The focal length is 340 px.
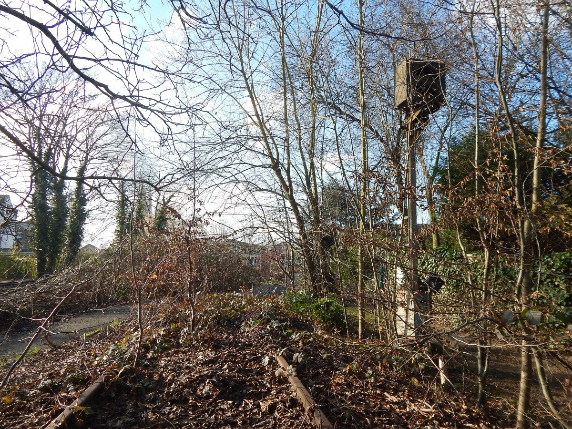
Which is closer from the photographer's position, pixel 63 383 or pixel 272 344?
pixel 63 383

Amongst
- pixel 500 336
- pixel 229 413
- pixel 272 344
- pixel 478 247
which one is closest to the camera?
pixel 500 336

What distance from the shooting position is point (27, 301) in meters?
5.36

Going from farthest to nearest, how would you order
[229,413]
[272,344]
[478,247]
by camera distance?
[272,344] > [478,247] > [229,413]

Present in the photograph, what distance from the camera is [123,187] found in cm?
496

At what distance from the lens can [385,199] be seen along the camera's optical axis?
4023 mm

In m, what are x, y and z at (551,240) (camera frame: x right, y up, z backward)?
(4.02, -0.40, -5.16)

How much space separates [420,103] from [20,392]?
590 centimetres

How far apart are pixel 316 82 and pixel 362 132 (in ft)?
7.42

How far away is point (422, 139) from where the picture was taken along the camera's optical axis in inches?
242

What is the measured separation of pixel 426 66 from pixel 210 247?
218 inches

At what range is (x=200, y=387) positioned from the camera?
406 cm

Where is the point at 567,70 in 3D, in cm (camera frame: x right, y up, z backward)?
(270, 138, -326)

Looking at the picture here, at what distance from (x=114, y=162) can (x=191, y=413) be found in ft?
11.2

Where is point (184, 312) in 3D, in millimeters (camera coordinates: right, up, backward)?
(-1976, -1920, -6648)

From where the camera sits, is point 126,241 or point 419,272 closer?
point 419,272

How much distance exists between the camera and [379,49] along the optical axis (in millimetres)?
6184

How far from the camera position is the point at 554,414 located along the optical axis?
267cm

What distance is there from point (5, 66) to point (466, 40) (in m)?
4.93

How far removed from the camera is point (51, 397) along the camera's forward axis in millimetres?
3631

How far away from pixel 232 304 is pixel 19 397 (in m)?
4.63

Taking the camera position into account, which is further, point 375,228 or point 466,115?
point 466,115

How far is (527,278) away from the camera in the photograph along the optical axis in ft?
9.74
